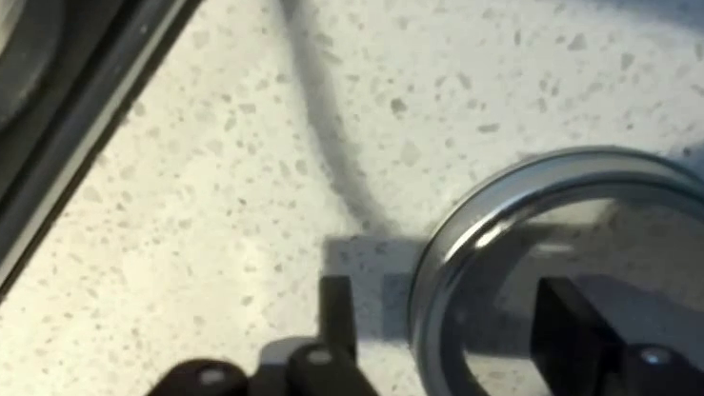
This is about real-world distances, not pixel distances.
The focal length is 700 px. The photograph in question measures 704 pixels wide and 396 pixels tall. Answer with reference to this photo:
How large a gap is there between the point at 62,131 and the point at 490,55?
0.321 ft

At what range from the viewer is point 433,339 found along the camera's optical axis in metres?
0.179

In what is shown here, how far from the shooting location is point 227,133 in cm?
17.2

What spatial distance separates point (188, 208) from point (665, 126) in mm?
118

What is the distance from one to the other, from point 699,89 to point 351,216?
0.284ft

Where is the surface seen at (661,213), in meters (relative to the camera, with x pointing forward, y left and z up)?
(0.179, -0.077, -0.004)

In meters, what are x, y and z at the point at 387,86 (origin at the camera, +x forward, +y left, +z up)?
(0.169, -0.008, 0.026)

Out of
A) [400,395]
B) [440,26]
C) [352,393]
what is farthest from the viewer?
[400,395]

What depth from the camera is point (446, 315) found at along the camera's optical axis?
18.6cm

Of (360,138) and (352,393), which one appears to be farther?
(360,138)

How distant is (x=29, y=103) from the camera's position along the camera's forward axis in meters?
0.135

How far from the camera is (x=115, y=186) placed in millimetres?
176

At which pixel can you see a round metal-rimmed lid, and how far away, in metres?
[671,281], 0.185 metres

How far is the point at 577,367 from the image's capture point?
14.1 centimetres

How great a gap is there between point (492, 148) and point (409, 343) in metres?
0.056

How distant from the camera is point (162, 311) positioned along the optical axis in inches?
7.40

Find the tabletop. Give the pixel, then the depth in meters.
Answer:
(156, 252), 0.182 meters

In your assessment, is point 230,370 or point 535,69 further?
point 535,69

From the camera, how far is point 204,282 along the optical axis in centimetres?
18.5
